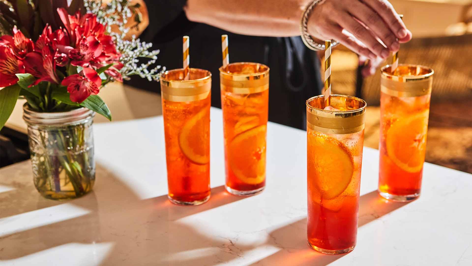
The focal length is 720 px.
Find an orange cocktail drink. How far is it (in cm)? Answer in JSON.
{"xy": [333, 171], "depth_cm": 75.1}
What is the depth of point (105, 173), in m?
0.987
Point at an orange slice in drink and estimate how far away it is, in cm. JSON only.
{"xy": [328, 166], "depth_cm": 75.0}
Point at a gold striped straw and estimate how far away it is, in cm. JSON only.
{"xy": [327, 73], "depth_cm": 75.5}
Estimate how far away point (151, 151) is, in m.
1.057
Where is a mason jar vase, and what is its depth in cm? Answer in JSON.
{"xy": [62, 152], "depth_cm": 89.1}
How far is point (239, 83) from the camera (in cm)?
87.1
